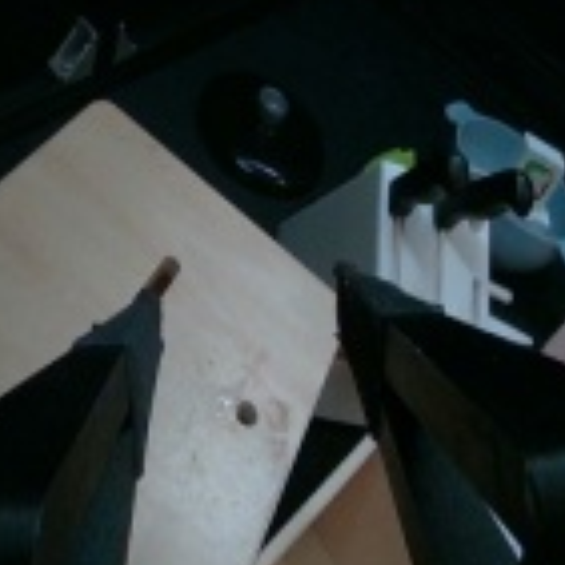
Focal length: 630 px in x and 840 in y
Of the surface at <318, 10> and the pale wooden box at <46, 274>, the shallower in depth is the pale wooden box at <46, 274>.
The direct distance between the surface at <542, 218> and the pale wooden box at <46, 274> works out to 40.3 cm.
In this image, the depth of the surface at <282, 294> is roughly 27.1 cm.
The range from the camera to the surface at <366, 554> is 30.5 cm.
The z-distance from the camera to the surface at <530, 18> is 77.8 cm.
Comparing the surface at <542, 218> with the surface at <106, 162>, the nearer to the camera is the surface at <106, 162>.
